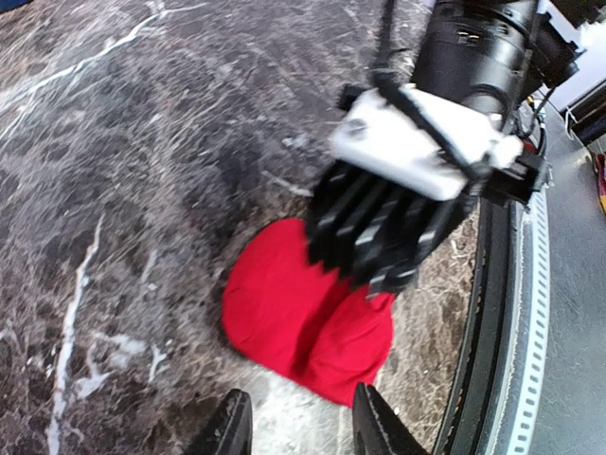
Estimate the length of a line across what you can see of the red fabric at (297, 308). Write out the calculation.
Physical span: about 9.0 cm
Endpoints: (238, 260), (376, 373)
Span in the image = sqrt((376 - 238)^2 + (373 - 260)^2) = 178 px
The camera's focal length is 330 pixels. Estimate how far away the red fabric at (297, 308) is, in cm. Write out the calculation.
Depth = focal length * physical span / span in the image = 330 * 9.0 / 178 = 16.7 cm
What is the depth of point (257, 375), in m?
0.15
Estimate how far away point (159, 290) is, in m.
0.15
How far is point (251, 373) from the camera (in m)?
0.15
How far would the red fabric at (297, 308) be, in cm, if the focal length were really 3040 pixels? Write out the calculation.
Depth = focal length * physical span / span in the image = 3040 * 9.0 / 178 = 153.7 cm
